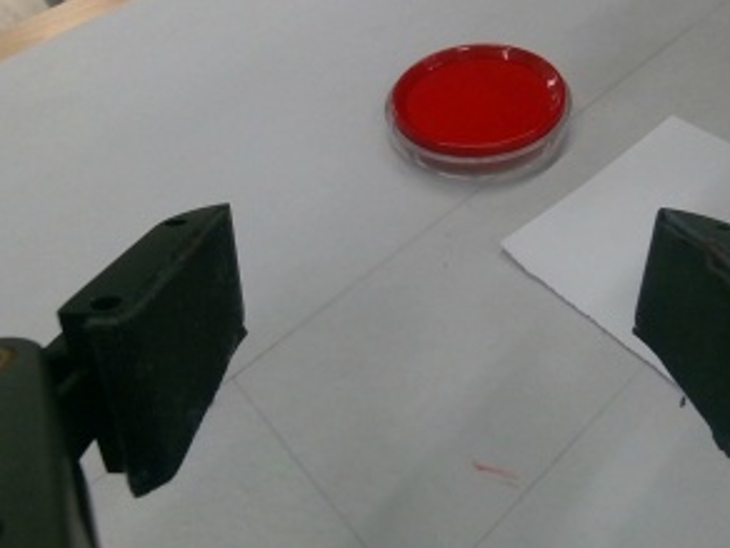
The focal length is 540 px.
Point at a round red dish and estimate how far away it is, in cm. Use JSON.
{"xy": [481, 98], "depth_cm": 23.7}
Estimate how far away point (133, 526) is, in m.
0.16
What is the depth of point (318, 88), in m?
0.28
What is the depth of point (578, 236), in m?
0.20
